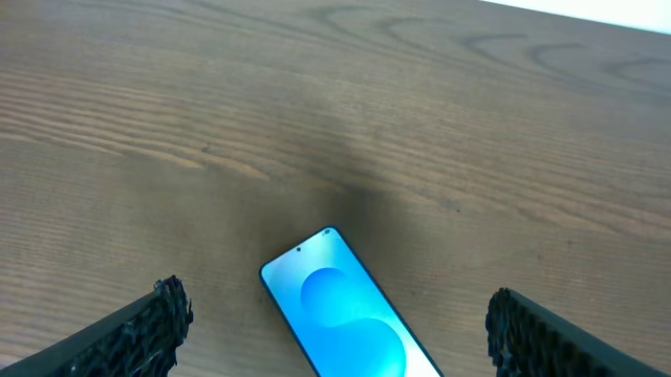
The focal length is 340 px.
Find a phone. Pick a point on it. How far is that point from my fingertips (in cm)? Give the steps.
Where the fingertips would meet: pixel (334, 309), depth ≈ 9.5 cm
Phone: pixel (354, 336), depth ≈ 25.3 cm
Forward = object depth - fingertip depth = 25.3 - 9.5 = 15.8 cm
Right of the fingertips ≈ 1.3 cm
Down from the fingertips ≈ 7.6 cm
Distance = sqrt(forward^2 + right^2 + down^2) = sqrt(15.8^2 + 1.3^2 + 7.6^2) = 17.6 cm
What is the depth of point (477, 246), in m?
0.306
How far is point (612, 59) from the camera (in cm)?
46.1
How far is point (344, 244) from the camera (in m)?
0.284
